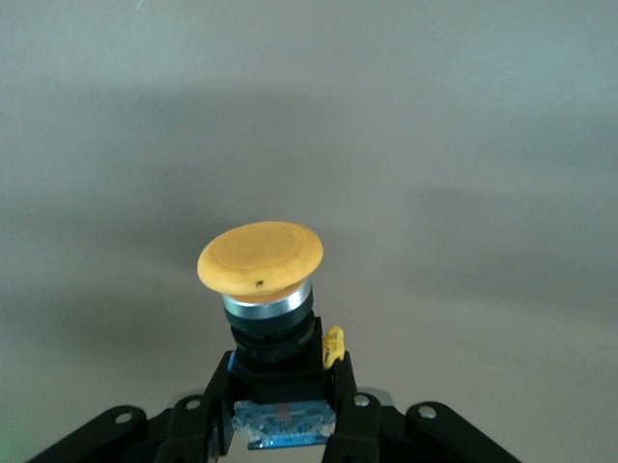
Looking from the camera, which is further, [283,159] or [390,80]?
[283,159]

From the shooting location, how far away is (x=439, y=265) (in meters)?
0.283

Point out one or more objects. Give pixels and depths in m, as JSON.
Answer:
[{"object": "button", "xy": [263, 290], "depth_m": 0.108}]

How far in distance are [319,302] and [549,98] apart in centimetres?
21.5

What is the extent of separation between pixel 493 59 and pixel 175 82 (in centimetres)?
21.0

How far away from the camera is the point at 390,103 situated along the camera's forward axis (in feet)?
0.810

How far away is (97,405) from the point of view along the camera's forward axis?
0.387 meters

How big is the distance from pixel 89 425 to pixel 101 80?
245mm

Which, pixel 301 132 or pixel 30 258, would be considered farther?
pixel 30 258

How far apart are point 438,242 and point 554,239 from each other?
0.264 feet

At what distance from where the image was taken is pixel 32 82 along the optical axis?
0.272 meters

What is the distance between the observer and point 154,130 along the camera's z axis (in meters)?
0.273

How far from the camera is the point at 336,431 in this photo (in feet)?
0.317

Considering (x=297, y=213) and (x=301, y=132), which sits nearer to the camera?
(x=301, y=132)

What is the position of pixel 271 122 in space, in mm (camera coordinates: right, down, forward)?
(-28, -78, 261)

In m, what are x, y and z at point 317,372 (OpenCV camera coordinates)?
(0.002, 0.046, 0.122)

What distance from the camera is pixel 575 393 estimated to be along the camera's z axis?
12.08 inches

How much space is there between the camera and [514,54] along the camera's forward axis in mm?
228
